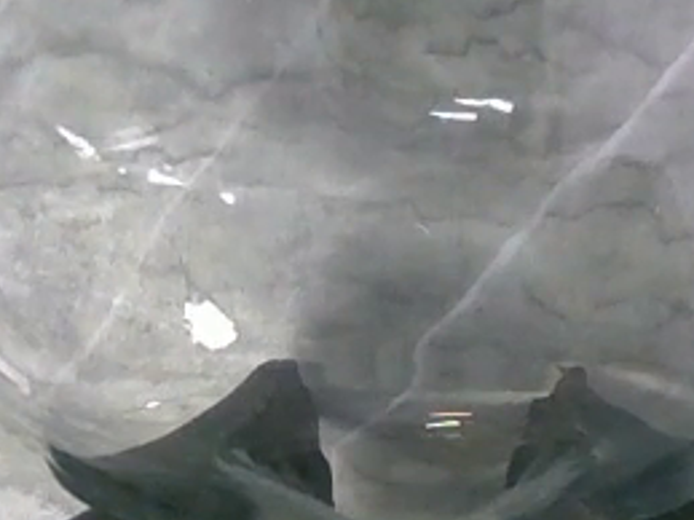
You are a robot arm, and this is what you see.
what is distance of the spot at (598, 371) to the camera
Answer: It's roughly 149 millimetres from the lens.
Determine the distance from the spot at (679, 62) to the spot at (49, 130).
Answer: It comes to 80 millimetres.
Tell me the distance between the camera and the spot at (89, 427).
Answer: Roughly 165 millimetres from the viewpoint.
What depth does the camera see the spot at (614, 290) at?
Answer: It's about 145 millimetres away.
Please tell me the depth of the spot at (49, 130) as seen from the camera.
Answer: Depth: 154 millimetres.
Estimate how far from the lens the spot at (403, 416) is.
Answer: I'd estimate 154 millimetres.
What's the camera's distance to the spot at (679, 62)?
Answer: Its depth is about 137 millimetres.
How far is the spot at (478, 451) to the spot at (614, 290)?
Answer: The distance is about 29 millimetres.
